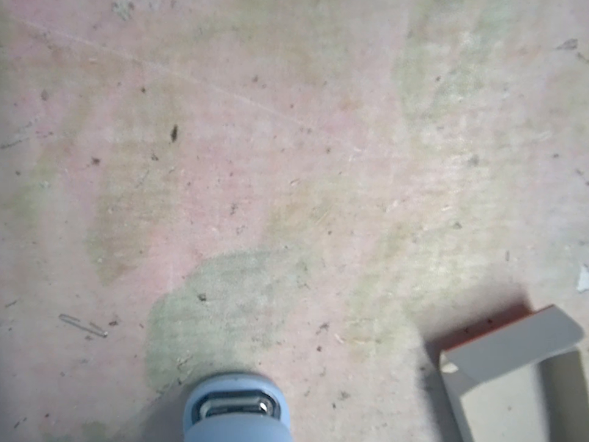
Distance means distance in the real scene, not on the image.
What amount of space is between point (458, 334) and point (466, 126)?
0.05 meters

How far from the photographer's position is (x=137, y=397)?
0.336 ft

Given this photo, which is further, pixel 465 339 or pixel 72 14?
pixel 465 339

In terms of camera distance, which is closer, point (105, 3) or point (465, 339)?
point (105, 3)

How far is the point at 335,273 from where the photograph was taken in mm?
104

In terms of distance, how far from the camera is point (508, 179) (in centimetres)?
10.7

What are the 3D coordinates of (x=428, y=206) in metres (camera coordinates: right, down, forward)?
(0.031, -0.002, 0.105)

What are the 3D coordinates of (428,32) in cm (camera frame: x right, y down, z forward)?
(2.7, -3.6, 9.6)

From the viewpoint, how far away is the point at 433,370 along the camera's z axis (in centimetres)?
11.7

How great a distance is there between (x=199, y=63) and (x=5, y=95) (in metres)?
0.04

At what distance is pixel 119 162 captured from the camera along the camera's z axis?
0.09m

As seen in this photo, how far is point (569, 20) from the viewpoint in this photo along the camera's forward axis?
10.0 centimetres

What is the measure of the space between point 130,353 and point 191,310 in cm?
1.9

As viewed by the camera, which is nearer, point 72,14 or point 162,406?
point 72,14

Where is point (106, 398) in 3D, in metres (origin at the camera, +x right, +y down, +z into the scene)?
(-0.051, 0.045, 0.101)

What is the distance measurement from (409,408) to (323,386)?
0.085 feet

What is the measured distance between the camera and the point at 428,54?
0.317 ft

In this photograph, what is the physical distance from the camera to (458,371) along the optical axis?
0.11 metres

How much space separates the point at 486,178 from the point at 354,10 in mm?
48

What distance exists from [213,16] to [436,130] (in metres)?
0.05

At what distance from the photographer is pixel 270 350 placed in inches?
4.18
